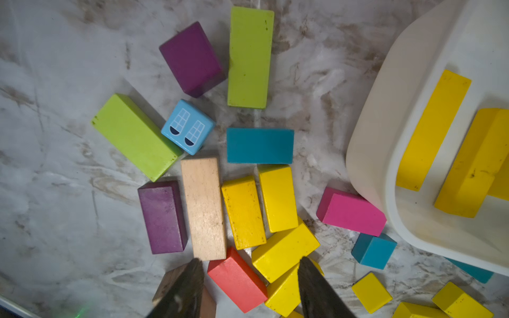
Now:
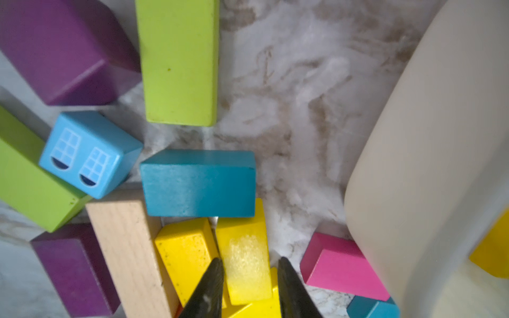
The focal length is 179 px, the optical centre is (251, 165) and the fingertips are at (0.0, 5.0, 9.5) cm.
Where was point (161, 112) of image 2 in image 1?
[237, 100]
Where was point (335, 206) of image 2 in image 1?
[339, 167]
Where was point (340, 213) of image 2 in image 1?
[343, 172]
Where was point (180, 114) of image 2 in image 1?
[248, 101]
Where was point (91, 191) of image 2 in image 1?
[189, 149]
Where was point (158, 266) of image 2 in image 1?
[221, 208]
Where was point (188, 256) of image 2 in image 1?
[243, 199]
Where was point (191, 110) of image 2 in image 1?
[254, 98]
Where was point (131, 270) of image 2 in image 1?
[203, 211]
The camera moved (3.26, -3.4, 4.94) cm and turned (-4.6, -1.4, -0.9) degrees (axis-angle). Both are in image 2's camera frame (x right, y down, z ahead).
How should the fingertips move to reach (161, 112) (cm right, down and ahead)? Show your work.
Same point in image 1: (237, 100)
Lens distortion: small
Without the rotation = (237, 100) rotated by (4.6, 1.4, 0.9) degrees = (242, 83)
Shift in x = 242 - 161 = 81 px
Pixels from centre = 242 - 251 = -9 px
Depth = (focal length · move right - pixels from centre · move ahead) / shift = (179 · 3.26 - (-9) · 4.94) / 81 = (583.54 - (-44.46)) / 81 = 628 / 81 = 7.8 cm
Right of the camera ≈ -3.9 cm
Down from the camera ≈ -2.1 cm
Offset = (right, down, depth) - fingertips = (-3.9, -2.1, 7.8) - (0.0, 5.0, 9.5) = (-3.9, -7.1, -1.7) cm
Between the fingers? no
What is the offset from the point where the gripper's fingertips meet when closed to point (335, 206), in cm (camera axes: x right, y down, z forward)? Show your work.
Same point in image 1: (339, 167)
Lens distortion: small
Without the rotation = (339, 167) rotated by (4.6, 1.4, 0.9) degrees = (345, 154)
Shift in y = 154 - 206 = -52 px
Pixels from centre = 154 - 165 = -11 px
Depth = (focal length · move down - pixels from centre · move ahead) / shift = (179 · (-3.4) - (-11) · 4.94) / (-52) = (-608.6 - (-54.34)) / (-52) = -554.26 / (-52) = 10.7 cm
Right of the camera ≈ 5.0 cm
Down from the camera ≈ 2.3 cm
Offset = (right, down, depth) - fingertips = (5.0, 2.3, 10.7) - (0.0, 5.0, 9.5) = (5.0, -2.7, 1.2) cm
Between the fingers? no
